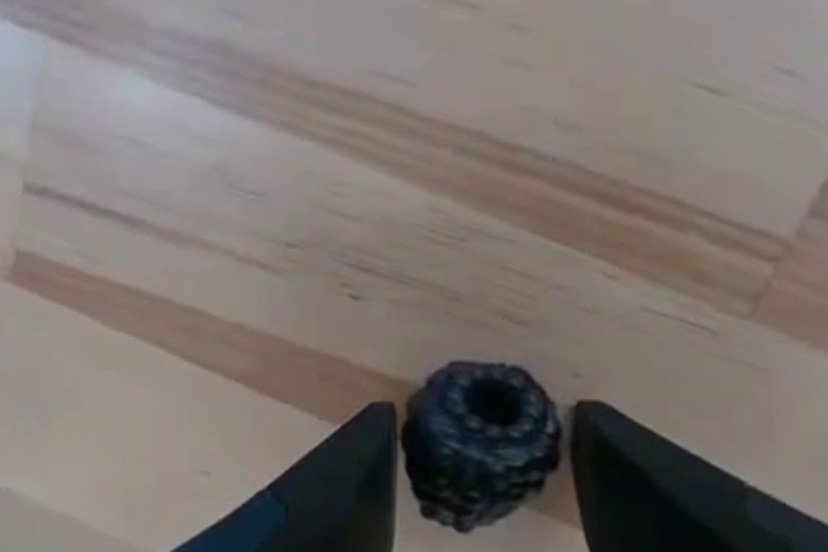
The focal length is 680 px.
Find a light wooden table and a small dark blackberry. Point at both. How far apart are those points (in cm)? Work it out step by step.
Light wooden table: pixel (375, 187), depth ~ 10.1 cm
Small dark blackberry: pixel (479, 444), depth ~ 9.1 cm
Difference in the image plane ~ 3.9 cm
Depth difference = 10.1 - 9.1 = 1.0 cm
Total distance = sqrt(difference in the image plane**2 + depth difference**2) = sqrt(3.9**2 + 1.0**2) = 4.0 cm
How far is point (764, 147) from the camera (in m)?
0.091
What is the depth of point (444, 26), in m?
0.093
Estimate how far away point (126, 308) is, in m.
0.114
